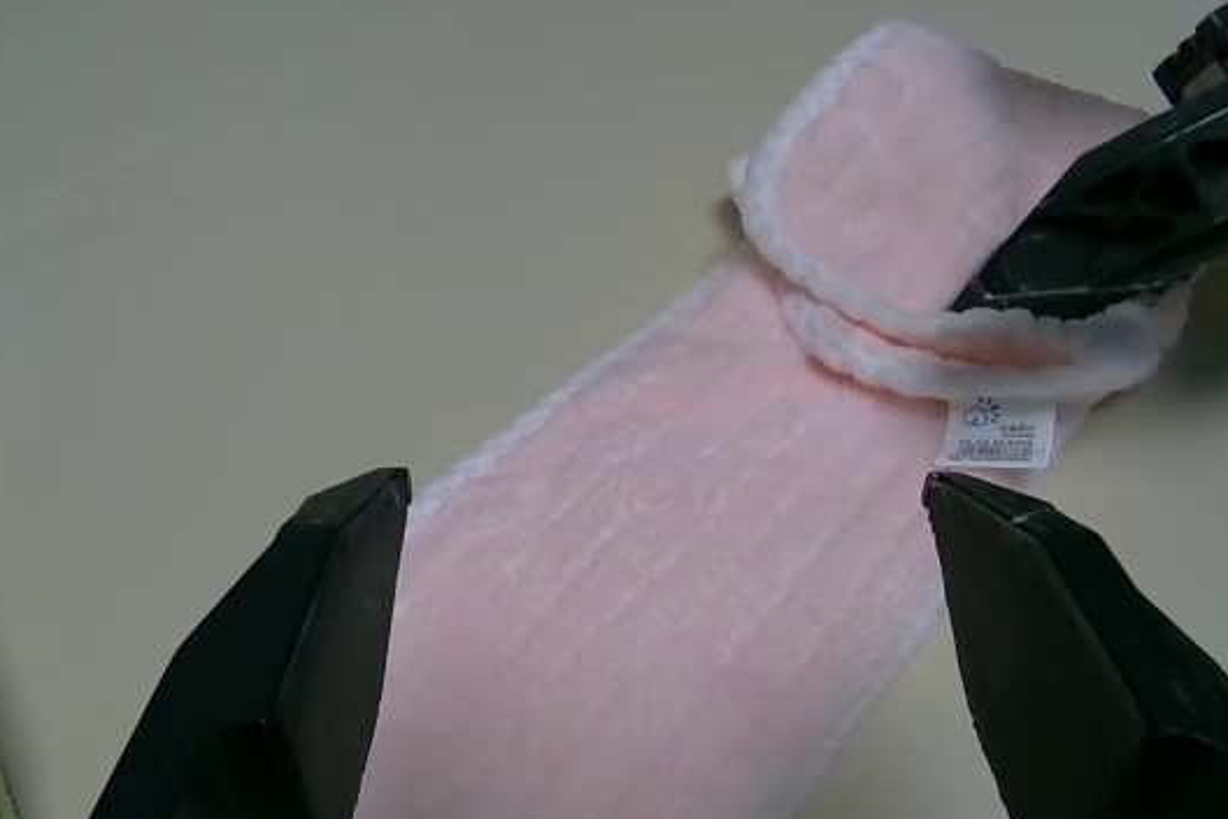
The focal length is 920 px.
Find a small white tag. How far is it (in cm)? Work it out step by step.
Location: (1008, 433)
Opposite edges: (945, 433), (1054, 433)
Apparent size = 1054 - 945 = 109 px
Real size ≈ 2.7 cm
Distance from the camera = focal length × real size / apparent size = 920 × 2.7 / 109 = 22.8 cm
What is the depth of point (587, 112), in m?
0.390
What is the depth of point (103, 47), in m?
0.520
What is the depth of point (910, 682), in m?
0.201
